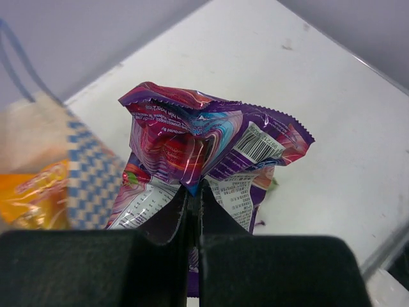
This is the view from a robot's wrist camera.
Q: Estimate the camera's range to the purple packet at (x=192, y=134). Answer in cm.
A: About 10.9 centimetres
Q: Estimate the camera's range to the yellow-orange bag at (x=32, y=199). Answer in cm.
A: About 35.9 centimetres
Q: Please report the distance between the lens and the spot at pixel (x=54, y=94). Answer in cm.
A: About 59.2 centimetres
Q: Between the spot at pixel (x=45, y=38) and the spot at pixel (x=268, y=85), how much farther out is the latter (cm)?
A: About 10.7 centimetres
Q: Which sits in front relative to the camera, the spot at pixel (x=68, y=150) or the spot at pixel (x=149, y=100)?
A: The spot at pixel (x=149, y=100)
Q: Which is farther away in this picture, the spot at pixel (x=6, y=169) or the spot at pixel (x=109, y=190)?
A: The spot at pixel (x=6, y=169)
